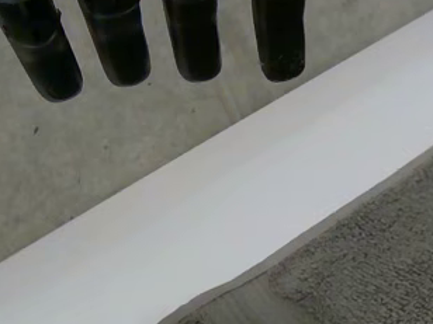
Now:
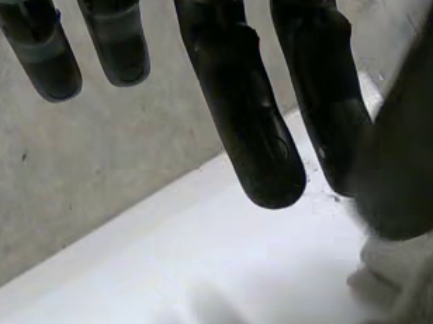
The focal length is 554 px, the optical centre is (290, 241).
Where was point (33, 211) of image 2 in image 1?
[43, 183]
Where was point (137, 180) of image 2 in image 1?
[141, 155]
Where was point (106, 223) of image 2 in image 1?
[112, 196]
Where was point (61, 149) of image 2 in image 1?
[71, 123]
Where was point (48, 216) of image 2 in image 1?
[57, 188]
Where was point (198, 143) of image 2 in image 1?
[199, 122]
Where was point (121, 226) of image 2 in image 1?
[136, 198]
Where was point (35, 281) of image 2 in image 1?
[57, 249]
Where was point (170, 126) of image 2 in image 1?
[174, 105]
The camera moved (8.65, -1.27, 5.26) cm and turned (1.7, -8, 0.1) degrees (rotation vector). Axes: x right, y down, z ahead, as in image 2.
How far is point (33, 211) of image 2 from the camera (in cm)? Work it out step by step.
Same point in image 1: (43, 183)
Lens distortion: small
Corrected for the turn = (43, 183) rotated by (-1.7, 8, -0.1) degrees = (131, 202)
Parallax in x = 131 - 33 = 98 px
Pixels from centre = 131 - 290 = -159 px
Depth = (focal length * move right - pixels from centre * move ahead) / parallax = (554 * 8.65 - (-159) * 5.26) / 98 = (4792.1 - (-836.34)) / 98 = 5628.44 / 98 = 57.4 cm
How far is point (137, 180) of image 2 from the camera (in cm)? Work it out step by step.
Same point in image 1: (141, 155)
Lens distortion: small
Corrected for the turn = (141, 155) rotated by (-1.7, 8, -0.1) degrees = (222, 174)
Parallax in x = 222 - 137 = 85 px
Pixels from centre = 222 - 290 = -68 px
Depth = (focal length * move right - pixels from centre * move ahead) / parallax = (554 * 8.65 - (-68) * 5.26) / 85 = (4792.1 - (-357.68)) / 85 = 5149.78 / 85 = 60.6 cm
